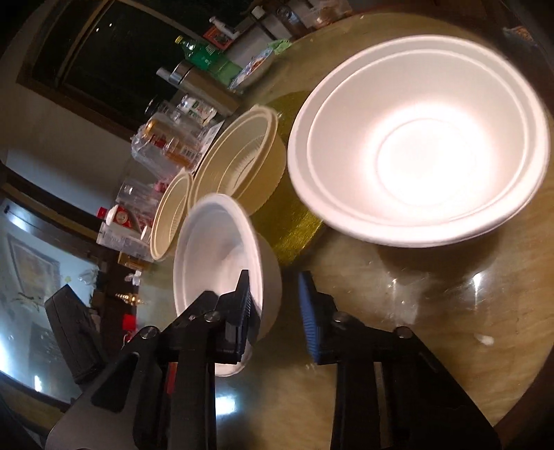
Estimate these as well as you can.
**Question:** Let me check the distance from the spot at (324, 113) to the spot at (391, 325). Report lengths in cm. Format: JSON
**Answer:** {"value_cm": 15.5}

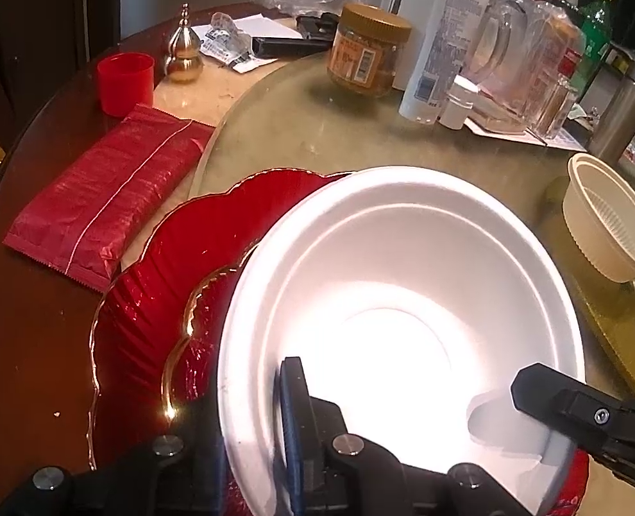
**Question:** Let me check the distance from the spot at (104, 407) to the spot at (136, 483). Report lengths in cm. Format: JSON
**Answer:** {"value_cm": 4.7}

